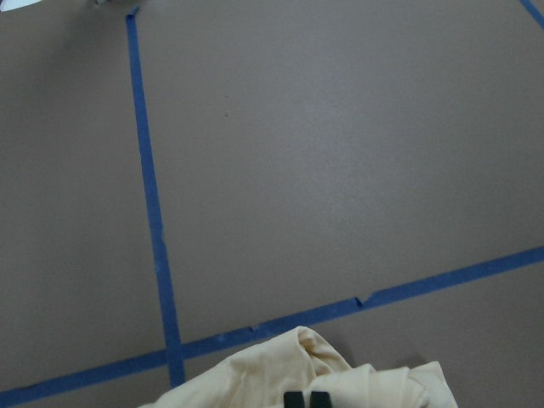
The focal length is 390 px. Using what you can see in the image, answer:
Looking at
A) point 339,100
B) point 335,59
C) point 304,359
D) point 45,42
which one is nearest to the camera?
point 304,359

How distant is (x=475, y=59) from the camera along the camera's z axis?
1.204 feet

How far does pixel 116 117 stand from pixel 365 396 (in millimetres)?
301

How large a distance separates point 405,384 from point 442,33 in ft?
1.089

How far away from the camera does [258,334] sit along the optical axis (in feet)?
0.852

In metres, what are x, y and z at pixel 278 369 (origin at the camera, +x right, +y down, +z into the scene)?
(0.003, 0.096, 0.227)

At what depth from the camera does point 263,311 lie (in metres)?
0.267

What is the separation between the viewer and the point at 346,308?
0.265 meters

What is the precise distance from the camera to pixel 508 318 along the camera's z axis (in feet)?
0.849

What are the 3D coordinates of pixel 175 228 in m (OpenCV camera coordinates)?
(-0.075, 0.020, 0.300)

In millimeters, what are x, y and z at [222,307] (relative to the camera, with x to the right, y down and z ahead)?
(-35, 72, 269)

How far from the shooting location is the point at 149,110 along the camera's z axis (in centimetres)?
35.7

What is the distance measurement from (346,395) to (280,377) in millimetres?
45

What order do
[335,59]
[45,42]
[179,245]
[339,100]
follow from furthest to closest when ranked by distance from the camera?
[45,42]
[335,59]
[339,100]
[179,245]

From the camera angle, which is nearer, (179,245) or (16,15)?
(179,245)

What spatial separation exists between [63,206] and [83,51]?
179 mm

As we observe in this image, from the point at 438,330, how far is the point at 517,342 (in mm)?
50

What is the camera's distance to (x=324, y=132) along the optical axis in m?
0.336

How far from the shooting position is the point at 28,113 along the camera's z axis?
363 millimetres

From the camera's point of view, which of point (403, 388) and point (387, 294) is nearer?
point (403, 388)

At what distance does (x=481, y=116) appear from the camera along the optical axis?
1.102 feet

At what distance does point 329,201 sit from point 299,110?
0.094 m

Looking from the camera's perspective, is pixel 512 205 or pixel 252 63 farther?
pixel 252 63
